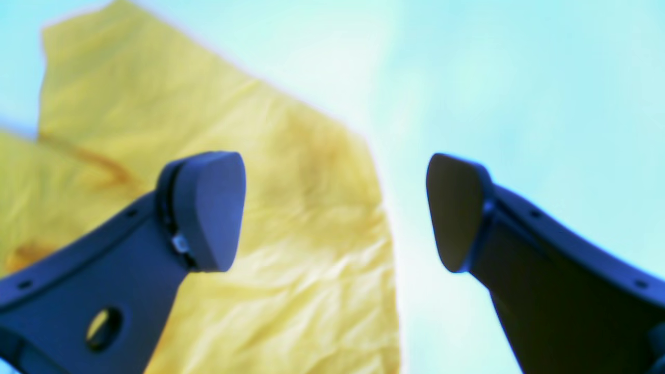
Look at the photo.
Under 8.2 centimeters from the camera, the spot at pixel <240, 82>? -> No
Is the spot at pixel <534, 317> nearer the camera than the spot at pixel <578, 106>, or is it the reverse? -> spot at pixel <534, 317>
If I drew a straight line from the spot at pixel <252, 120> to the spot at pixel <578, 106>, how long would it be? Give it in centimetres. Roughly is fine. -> 22
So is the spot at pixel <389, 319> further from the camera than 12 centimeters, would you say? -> Yes
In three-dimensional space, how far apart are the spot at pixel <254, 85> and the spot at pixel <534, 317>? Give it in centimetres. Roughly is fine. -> 19
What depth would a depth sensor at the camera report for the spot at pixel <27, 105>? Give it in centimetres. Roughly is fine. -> 19
